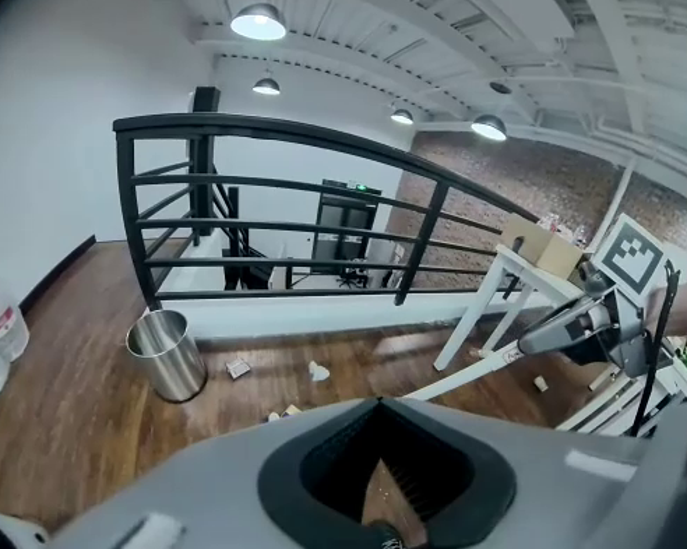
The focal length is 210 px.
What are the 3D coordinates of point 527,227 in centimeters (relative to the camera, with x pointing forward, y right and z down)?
(62.0, 68.3, -20.0)

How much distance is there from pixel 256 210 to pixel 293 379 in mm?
5462

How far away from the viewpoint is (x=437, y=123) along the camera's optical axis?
184.78 inches

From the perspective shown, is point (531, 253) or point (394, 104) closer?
point (531, 253)

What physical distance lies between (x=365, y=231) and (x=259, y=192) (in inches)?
204.10

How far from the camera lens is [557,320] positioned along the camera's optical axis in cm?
15.1

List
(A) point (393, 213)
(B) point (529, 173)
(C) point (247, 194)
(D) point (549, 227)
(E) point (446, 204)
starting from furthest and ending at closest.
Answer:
(A) point (393, 213) → (C) point (247, 194) → (E) point (446, 204) → (B) point (529, 173) → (D) point (549, 227)

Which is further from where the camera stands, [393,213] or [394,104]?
[393,213]

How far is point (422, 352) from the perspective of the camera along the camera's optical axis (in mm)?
1164

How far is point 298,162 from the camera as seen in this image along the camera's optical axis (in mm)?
5279

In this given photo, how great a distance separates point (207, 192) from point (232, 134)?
1.183 metres

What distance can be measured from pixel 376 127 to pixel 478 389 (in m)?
6.539

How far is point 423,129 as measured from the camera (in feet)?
17.345

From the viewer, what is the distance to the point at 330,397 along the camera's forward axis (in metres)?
0.839

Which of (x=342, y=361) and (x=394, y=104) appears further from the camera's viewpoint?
(x=394, y=104)

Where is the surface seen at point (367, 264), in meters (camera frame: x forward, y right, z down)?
(1.141, 0.131, -0.055)

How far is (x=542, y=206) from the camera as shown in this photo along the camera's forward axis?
2.519 meters

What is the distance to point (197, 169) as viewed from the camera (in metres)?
1.416

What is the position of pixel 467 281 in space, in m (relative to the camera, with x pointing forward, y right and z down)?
(3.962, 2.579, 0.108)

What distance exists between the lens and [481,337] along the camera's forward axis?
4.552 ft

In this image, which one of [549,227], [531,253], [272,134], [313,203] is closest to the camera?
[531,253]

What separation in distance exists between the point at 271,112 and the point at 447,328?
19.188 ft

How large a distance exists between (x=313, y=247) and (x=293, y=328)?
5816 millimetres
